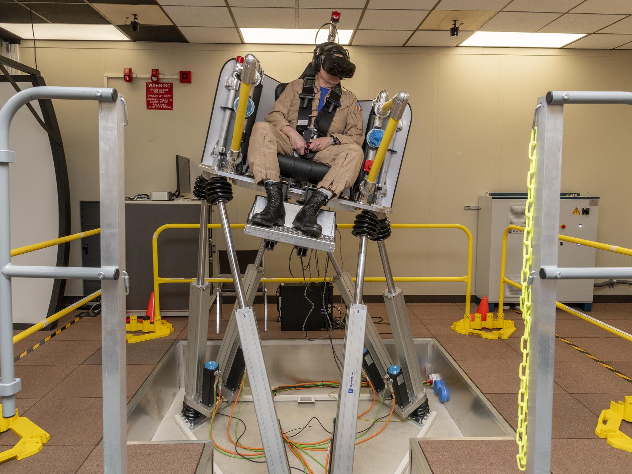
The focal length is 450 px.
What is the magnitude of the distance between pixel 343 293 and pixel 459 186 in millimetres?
2887

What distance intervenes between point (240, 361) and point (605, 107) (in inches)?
207

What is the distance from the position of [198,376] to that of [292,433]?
826 mm

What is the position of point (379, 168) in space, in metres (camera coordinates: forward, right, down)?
(2.59, 0.36, -0.39)

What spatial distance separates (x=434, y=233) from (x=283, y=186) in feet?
10.2

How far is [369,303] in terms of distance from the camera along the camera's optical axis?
17.9 feet

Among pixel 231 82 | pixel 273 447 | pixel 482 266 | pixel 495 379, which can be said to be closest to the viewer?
pixel 273 447

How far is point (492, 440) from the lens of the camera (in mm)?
2438

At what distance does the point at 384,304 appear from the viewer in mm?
5480

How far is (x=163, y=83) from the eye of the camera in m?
5.13

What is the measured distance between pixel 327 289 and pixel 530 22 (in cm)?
333

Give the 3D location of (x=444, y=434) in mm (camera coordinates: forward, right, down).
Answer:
(3287, 936, 1436)

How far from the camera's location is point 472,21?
4488 millimetres

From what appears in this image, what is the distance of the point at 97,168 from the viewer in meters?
5.16

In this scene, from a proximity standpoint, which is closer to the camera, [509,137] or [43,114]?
[43,114]

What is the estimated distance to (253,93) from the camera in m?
3.02

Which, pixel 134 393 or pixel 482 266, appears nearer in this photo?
pixel 134 393

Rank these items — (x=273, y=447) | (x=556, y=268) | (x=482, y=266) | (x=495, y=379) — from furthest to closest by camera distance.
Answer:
(x=482, y=266), (x=495, y=379), (x=273, y=447), (x=556, y=268)

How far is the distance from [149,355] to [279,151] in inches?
79.5

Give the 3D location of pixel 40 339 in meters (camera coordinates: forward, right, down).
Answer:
(3.92, -2.43, 0.90)

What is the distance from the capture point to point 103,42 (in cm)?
503

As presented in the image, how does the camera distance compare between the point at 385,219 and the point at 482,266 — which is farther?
the point at 482,266

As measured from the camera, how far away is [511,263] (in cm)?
510
